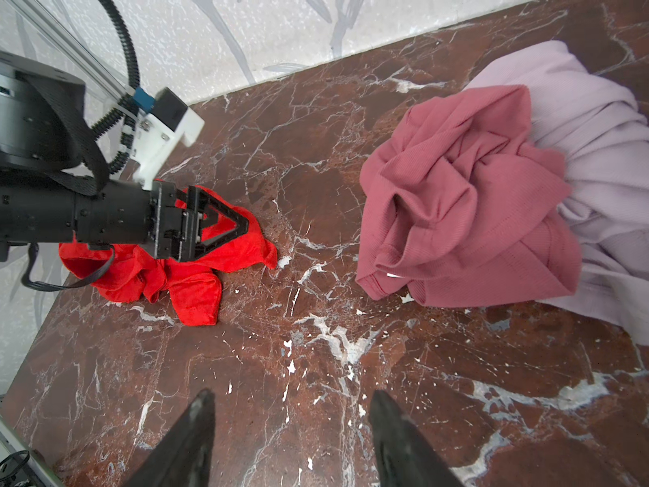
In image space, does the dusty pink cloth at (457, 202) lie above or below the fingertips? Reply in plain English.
The dusty pink cloth at (457, 202) appears above the fingertips in the image.

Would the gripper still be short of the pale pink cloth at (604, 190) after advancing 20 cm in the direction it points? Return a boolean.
False

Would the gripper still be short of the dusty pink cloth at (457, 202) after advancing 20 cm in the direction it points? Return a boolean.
False

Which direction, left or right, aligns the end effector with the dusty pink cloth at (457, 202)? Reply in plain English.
Relative to the gripper, the dusty pink cloth at (457, 202) is on the right.

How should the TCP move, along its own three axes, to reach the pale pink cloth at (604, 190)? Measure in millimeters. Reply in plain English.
Measured from the fingertips in the gripper frame, the pale pink cloth at (604, 190) lies 241 mm to the right, 30 mm up and 138 mm forward.

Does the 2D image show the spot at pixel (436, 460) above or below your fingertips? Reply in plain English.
In the 2D image, the spot at pixel (436, 460) is below the fingertips.

